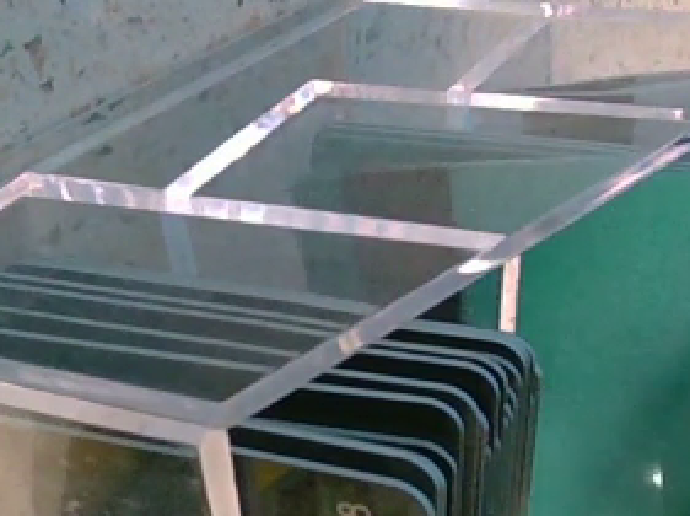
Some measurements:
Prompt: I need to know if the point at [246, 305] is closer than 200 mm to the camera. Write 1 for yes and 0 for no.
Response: 1

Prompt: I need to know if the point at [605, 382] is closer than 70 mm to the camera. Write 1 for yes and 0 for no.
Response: 0

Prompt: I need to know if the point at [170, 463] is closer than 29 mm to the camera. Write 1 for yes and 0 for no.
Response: 0

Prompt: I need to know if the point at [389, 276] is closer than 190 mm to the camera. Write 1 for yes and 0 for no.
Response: 1

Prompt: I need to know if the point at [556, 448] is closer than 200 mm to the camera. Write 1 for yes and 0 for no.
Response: 1

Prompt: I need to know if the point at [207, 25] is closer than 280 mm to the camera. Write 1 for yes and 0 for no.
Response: 1

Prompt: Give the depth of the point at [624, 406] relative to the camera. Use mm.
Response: The camera is separated from the point at [624, 406] by 118 mm.

